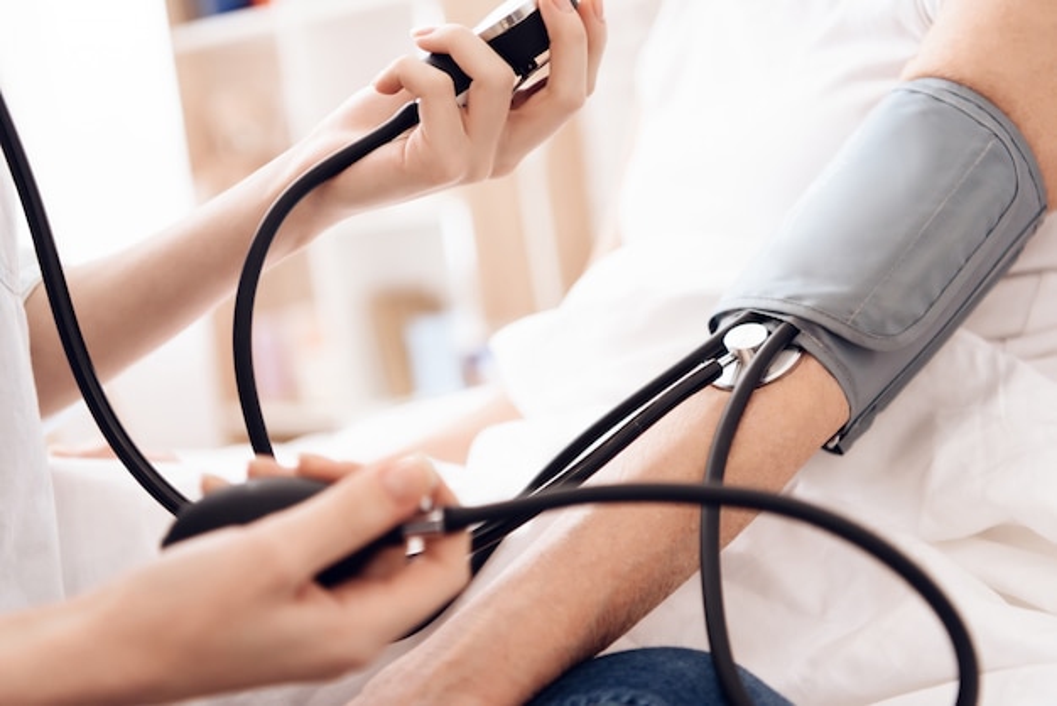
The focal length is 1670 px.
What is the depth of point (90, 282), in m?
0.878
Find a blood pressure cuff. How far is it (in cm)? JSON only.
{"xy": [897, 242], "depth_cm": 72.5}
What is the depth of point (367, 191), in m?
0.777
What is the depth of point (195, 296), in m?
0.869
